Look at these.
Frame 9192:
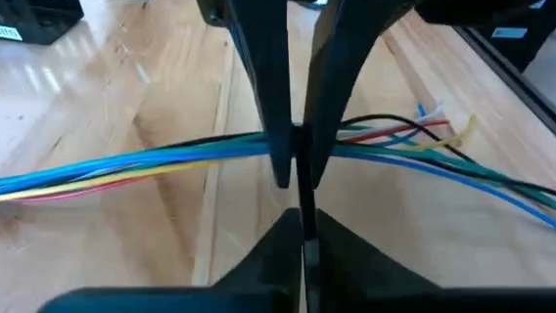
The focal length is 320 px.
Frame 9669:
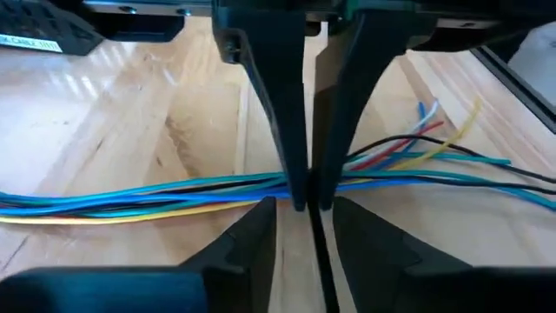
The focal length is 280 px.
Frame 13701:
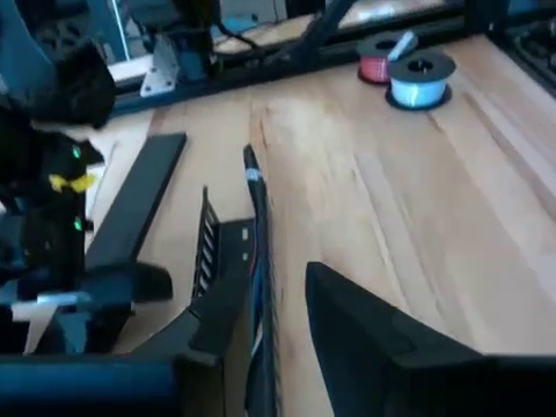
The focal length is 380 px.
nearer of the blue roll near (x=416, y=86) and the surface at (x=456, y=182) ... The surface at (x=456, y=182)
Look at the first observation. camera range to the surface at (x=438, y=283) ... 125 mm
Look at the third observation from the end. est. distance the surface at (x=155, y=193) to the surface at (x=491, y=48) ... 293 mm
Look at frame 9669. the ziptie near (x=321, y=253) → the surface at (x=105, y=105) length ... 174 mm
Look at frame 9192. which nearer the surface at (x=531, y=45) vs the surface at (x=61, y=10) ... The surface at (x=61, y=10)
